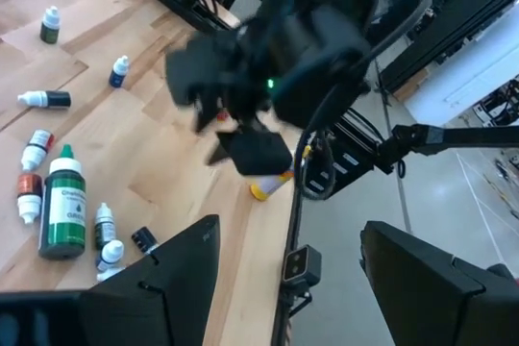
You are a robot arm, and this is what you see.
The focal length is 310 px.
[request] How far away along the pointing direction is the green bottle seen at (63, 211) from the gripper fingertips? Report lengths in inches.
[reply] 5.9 in.
[request] From the fingertips, how far forward (along the gripper axis) is the orange-and-yellow bottle seen at (266, 184)? Report lengths in inches.
[reply] 13.1 in.
[request] If I wanted my jaws lined up with the orange-and-yellow bottle seen at (266, 184), how far would I slide sideways? Report lengths in inches.
[reply] Left: 0.4 in.
[request] In this picture, the green bottle seen at (63, 211) is left of the gripper or right?
[reply] Left.
